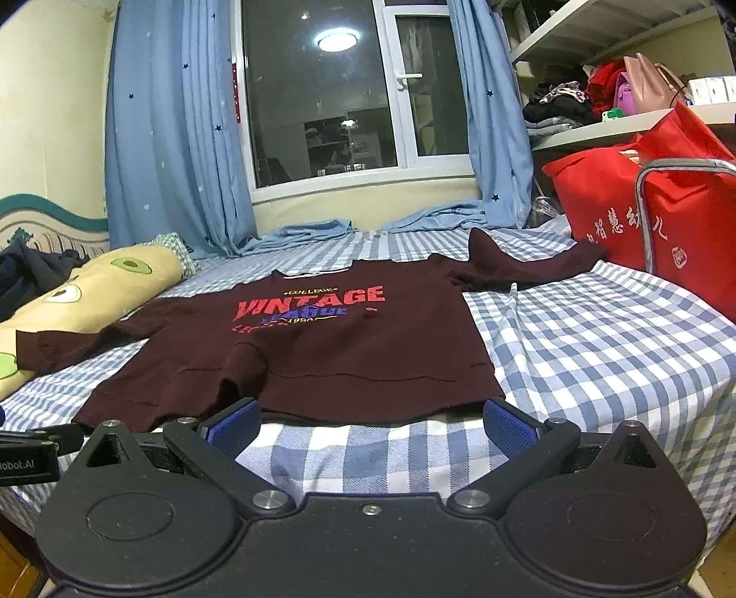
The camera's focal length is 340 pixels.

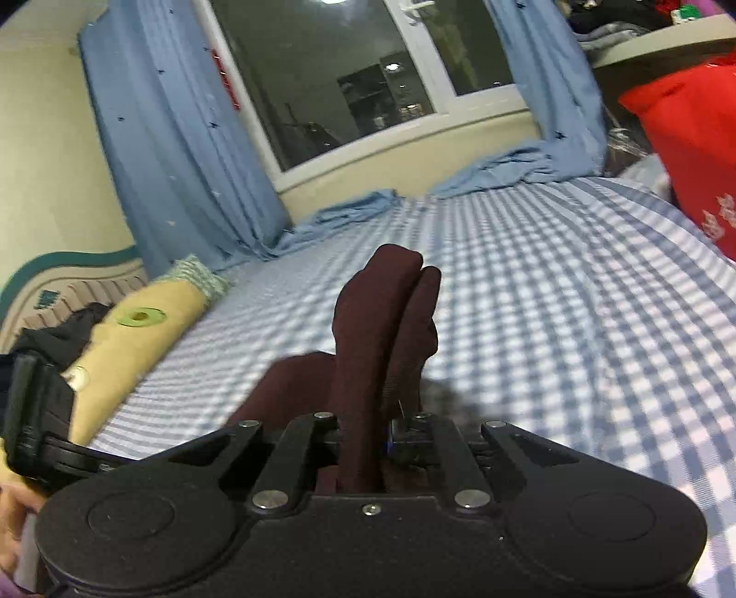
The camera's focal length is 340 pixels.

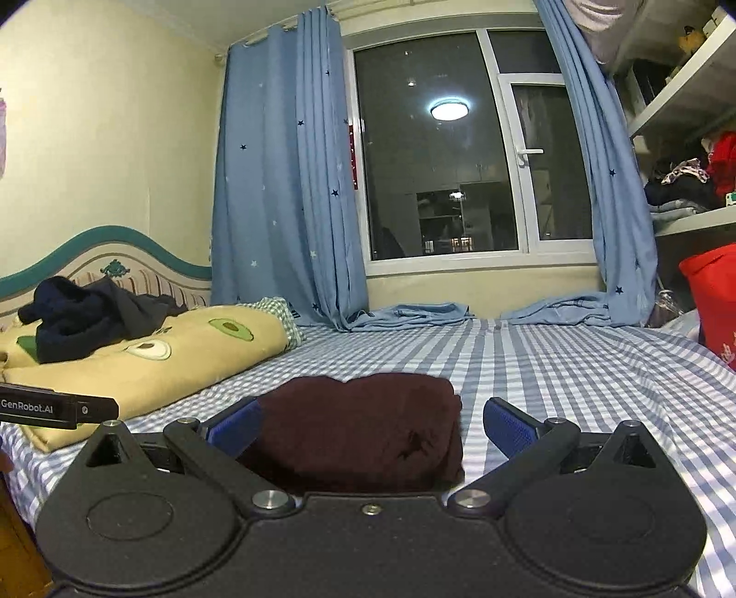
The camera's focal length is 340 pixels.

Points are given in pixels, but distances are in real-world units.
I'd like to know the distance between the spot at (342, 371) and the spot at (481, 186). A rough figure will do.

126 centimeters

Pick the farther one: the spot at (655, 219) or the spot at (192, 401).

The spot at (655, 219)

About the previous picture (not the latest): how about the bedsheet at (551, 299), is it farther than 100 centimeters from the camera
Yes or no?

No

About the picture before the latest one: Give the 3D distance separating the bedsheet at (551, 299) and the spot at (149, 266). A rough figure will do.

195 centimeters

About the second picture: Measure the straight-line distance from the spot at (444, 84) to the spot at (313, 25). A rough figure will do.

68 centimeters

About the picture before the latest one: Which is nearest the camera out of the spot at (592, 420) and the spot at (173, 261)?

The spot at (592, 420)

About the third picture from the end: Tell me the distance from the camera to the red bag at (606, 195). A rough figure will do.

55 centimeters

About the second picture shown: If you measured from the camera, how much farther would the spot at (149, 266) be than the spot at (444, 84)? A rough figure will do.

46 centimeters

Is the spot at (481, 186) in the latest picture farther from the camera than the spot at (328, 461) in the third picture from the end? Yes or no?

Yes

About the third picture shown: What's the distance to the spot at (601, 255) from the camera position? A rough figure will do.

120 centimeters

